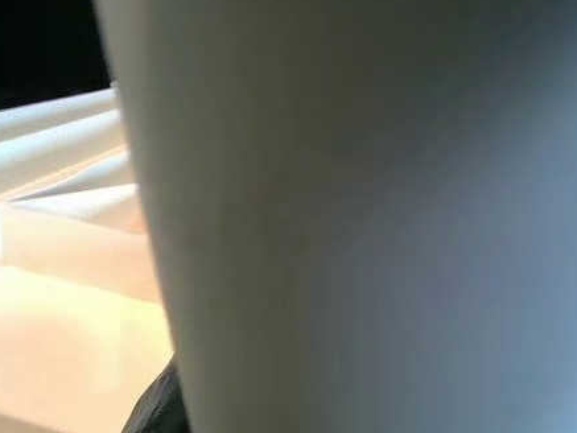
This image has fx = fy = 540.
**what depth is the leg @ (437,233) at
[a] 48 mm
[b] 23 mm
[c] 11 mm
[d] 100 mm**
[a] 48 mm

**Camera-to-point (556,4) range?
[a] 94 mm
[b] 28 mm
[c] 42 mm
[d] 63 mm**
[c] 42 mm

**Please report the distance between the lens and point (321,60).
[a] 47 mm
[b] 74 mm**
[a] 47 mm

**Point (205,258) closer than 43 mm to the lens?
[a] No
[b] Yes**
[a] No

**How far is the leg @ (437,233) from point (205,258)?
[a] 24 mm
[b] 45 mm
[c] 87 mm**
[a] 24 mm

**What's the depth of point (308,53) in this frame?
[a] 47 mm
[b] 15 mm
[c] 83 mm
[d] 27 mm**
[a] 47 mm

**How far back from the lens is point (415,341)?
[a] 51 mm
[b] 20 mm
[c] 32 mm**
[a] 51 mm

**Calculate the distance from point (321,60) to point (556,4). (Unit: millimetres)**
20 mm

